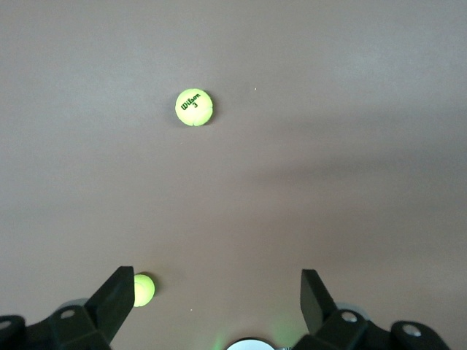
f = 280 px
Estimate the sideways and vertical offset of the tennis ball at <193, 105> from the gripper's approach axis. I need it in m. left 0.065; up 0.161
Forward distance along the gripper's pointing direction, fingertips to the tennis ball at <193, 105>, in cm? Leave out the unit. 35.2
